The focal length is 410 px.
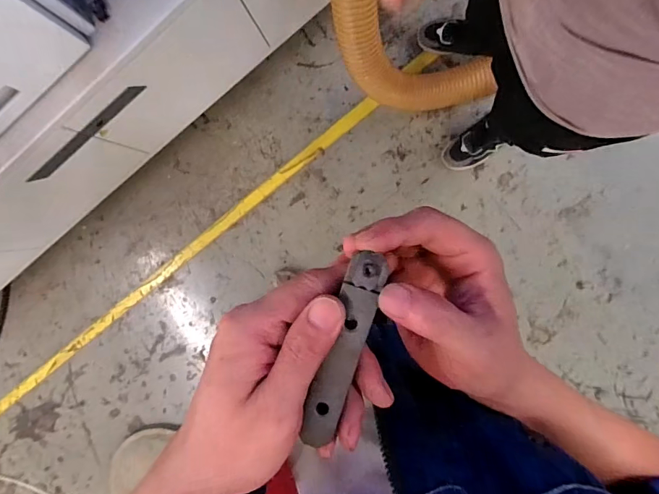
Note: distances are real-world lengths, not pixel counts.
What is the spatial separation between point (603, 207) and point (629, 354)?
1.563 feet

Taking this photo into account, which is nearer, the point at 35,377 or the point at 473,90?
the point at 473,90

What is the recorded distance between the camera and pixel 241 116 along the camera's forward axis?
142.7 cm

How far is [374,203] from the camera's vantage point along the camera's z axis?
4.634 ft

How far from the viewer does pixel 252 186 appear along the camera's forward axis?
1.450 m

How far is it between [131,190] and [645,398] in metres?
1.879

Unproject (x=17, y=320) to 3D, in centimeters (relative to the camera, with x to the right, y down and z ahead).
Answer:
(-121.6, 28.4, 154.4)

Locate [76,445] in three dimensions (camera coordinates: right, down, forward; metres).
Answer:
(-0.989, 0.772, 1.561)

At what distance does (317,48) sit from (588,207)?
3.361ft

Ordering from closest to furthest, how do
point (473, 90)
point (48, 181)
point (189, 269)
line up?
point (48, 181), point (473, 90), point (189, 269)

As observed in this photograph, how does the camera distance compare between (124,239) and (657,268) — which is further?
(124,239)

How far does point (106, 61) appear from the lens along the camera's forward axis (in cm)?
90.3

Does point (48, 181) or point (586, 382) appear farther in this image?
point (586, 382)

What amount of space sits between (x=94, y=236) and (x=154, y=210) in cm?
26.5

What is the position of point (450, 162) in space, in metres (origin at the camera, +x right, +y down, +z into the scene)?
(0.392, -0.277, 1.340)

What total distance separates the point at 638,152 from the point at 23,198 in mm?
1821

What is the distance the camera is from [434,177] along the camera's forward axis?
1373 mm

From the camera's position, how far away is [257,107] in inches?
55.96

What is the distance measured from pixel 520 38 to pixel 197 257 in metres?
1.227

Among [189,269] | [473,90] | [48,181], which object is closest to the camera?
[48,181]

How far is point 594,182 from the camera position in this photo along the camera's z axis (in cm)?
130.7

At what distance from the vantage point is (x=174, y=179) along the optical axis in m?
1.453

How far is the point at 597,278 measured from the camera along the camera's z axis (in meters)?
1.342
